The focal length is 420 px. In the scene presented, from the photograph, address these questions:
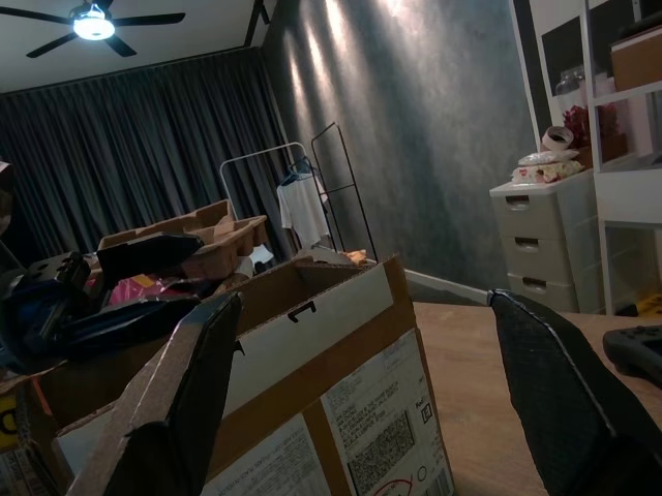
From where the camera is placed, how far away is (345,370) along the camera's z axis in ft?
0.80

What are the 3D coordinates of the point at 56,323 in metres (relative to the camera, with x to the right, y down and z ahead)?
(-0.162, 0.048, 0.244)

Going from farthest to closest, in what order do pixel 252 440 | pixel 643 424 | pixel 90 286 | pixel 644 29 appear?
pixel 644 29, pixel 90 286, pixel 252 440, pixel 643 424

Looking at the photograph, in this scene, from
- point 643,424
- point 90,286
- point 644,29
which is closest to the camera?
point 643,424

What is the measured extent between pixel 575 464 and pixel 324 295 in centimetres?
17.3

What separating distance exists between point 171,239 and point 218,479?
0.652 ft

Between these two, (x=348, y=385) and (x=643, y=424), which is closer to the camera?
(x=643, y=424)

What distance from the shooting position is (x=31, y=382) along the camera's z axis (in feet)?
0.74

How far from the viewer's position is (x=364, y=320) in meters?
0.26

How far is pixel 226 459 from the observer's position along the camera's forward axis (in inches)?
7.67

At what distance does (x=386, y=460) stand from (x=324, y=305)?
4.42 inches

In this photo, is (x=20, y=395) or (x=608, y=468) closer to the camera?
(x=608, y=468)

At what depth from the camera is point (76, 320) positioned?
0.25 meters

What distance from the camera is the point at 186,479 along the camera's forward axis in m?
0.07

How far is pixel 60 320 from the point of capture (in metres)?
0.25

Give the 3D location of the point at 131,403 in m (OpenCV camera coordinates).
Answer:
(-0.033, 0.026, 0.068)

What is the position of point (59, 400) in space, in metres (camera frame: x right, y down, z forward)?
(-0.156, 0.090, 0.237)

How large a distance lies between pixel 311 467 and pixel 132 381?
7.12 inches

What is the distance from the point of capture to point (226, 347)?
94 mm

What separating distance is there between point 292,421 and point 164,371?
6.44 inches

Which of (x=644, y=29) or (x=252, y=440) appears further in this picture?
(x=644, y=29)

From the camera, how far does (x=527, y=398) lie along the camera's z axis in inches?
3.44

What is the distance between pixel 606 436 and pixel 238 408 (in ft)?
0.55
